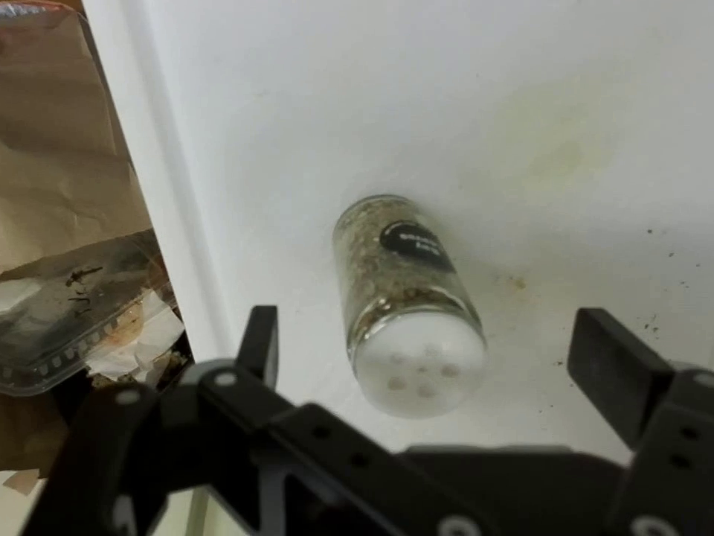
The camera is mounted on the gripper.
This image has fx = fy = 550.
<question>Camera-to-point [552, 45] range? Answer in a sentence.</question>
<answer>The depth at point [552, 45] is 21.0 cm.</answer>
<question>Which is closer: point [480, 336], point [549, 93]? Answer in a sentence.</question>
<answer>Comparing point [480, 336] and point [549, 93], the smaller distance from the camera belongs to point [480, 336].</answer>
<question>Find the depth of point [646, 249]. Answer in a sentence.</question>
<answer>In this image, the depth of point [646, 249] is roughly 26.1 cm.</answer>
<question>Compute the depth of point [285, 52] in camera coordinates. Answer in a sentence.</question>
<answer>From the viewpoint of this photo, point [285, 52] is 19.9 cm away.</answer>
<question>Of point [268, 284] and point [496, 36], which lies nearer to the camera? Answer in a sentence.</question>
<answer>Of point [496, 36] and point [268, 284], the one nearer the lens is point [496, 36].</answer>
